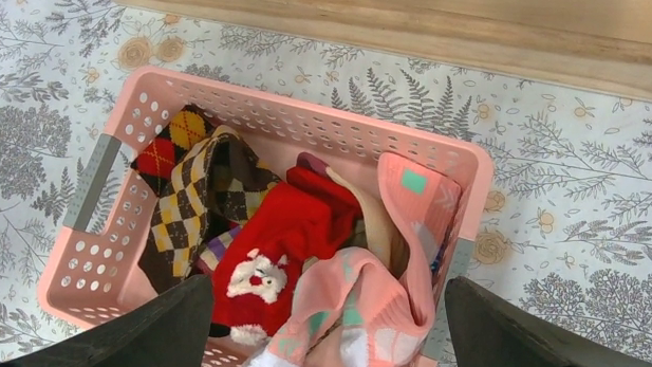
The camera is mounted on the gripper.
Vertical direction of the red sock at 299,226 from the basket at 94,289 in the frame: up
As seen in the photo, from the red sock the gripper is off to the right.
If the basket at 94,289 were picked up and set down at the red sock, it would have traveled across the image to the right.
